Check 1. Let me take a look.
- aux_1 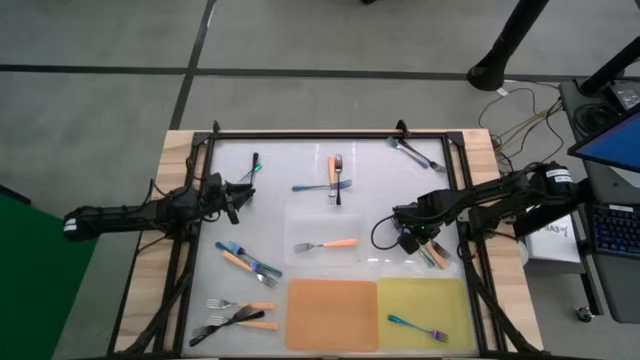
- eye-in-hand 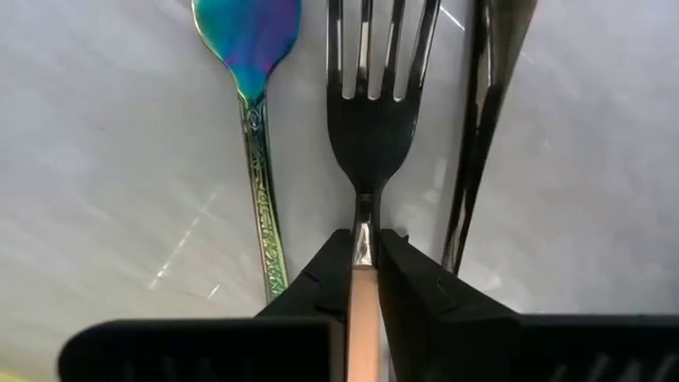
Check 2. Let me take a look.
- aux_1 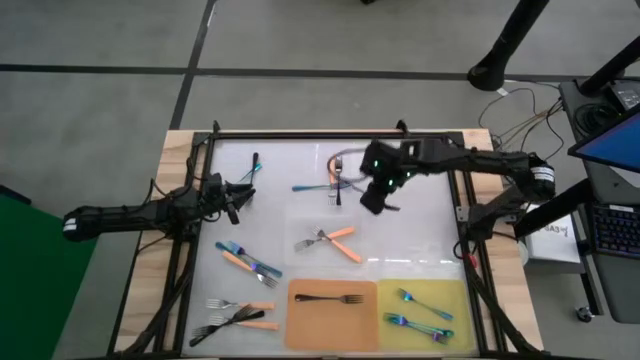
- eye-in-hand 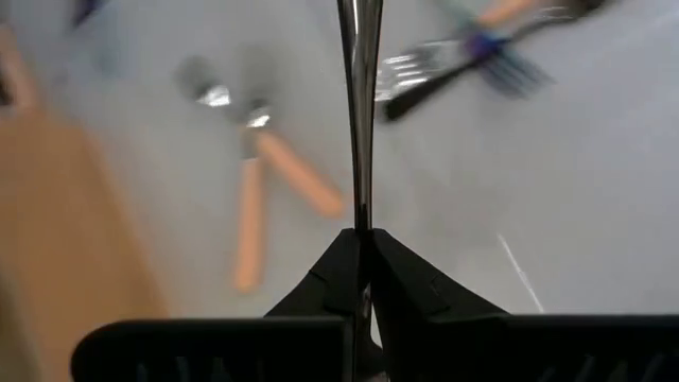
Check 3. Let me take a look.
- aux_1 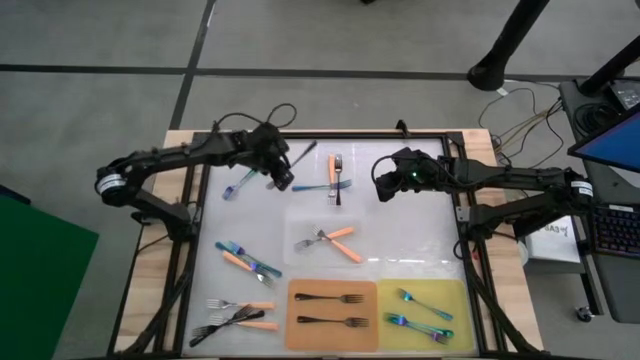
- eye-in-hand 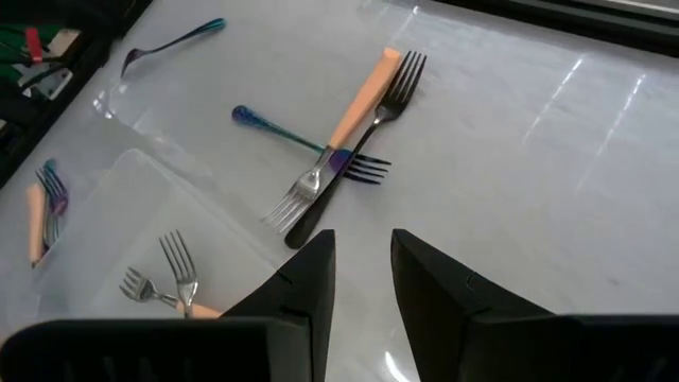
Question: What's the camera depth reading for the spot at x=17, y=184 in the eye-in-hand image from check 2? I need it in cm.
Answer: approximately 36.7 centimetres

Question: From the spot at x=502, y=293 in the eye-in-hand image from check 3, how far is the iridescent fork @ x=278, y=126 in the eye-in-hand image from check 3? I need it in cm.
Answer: approximately 31.5 centimetres

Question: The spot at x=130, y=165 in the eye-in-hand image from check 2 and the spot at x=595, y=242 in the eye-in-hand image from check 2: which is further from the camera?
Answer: the spot at x=130, y=165 in the eye-in-hand image from check 2

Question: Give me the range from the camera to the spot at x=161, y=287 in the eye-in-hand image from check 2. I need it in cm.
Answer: approximately 32.3 centimetres

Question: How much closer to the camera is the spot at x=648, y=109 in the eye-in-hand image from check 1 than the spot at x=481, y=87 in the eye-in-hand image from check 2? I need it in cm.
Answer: 16.4 centimetres

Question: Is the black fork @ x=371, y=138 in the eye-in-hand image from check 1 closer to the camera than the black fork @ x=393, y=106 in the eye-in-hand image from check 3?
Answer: yep

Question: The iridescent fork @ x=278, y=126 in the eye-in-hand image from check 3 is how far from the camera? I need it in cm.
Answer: approximately 35.7 centimetres

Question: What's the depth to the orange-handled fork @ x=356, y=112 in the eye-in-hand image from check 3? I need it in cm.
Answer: approximately 32.1 centimetres

